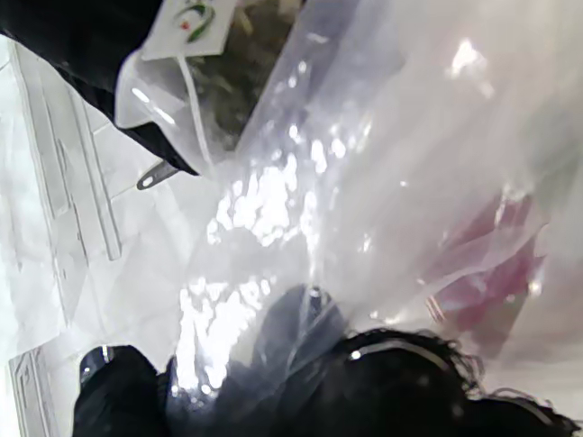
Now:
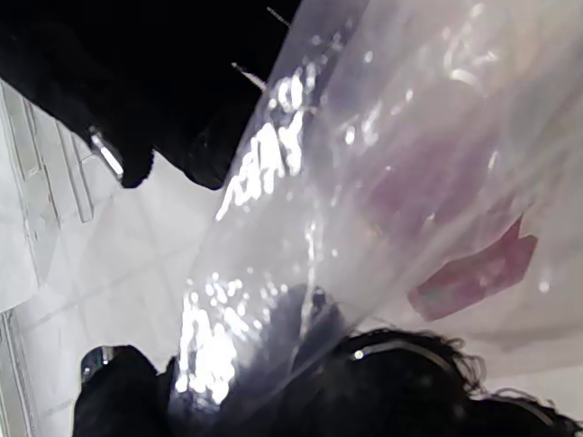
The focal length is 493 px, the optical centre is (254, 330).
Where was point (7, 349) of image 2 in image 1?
[34, 388]
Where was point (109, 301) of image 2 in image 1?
[136, 340]
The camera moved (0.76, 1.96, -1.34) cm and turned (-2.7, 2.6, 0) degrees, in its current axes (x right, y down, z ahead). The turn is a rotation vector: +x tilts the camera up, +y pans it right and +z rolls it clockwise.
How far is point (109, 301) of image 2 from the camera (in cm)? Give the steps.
Match in image 1: (136, 340)
Lens distortion: small
Corrected for the turn = (136, 340) rotated by (2.7, -2.6, 0) degrees = (112, 317)
Parallax in y = 317 - 301 = 16 px
Pixels from centre = 317 - 330 = -13 px
Depth = (focal length · move down - pixels from centre · move ahead) / parallax = (493 · 1.96 - (-13) · (-1.34)) / 16 = (966.28 - 17.42) / 16 = 948.86 / 16 = 59.3 cm
